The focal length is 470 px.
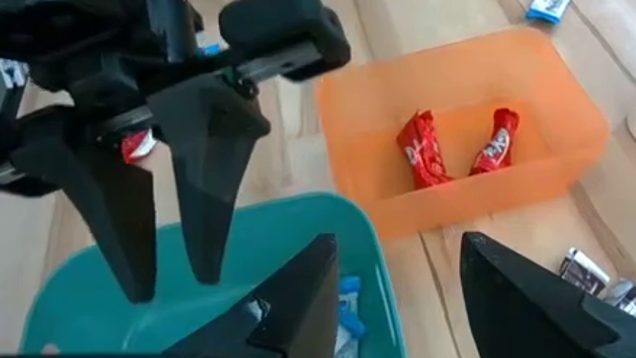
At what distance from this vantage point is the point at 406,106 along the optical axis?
39.6 cm

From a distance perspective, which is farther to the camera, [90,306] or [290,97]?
[290,97]

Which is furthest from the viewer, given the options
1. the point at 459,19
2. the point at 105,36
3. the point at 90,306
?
the point at 459,19

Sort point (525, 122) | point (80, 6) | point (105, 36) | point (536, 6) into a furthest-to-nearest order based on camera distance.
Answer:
point (536, 6), point (525, 122), point (105, 36), point (80, 6)

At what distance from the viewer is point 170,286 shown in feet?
1.107

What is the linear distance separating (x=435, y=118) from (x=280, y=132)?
0.139m

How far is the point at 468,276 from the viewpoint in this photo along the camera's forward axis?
10.0 cm

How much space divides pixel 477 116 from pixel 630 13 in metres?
0.203

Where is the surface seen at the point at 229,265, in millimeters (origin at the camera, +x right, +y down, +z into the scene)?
(-59, 59, 330)

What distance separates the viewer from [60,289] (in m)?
0.299

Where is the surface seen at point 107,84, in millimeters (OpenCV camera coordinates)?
(-85, -39, 202)

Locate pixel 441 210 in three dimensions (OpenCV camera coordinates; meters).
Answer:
(0.086, 0.022, 0.319)

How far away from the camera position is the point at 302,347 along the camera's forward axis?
0.209 ft

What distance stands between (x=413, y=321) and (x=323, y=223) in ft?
0.296

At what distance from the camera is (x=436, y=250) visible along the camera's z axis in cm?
33.7

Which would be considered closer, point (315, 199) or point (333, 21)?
point (333, 21)

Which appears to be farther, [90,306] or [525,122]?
[525,122]

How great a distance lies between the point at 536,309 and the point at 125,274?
170 mm

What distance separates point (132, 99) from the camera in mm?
210

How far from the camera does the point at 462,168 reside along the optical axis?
1.208 ft

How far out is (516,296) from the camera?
0.248 feet

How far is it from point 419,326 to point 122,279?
0.632 feet
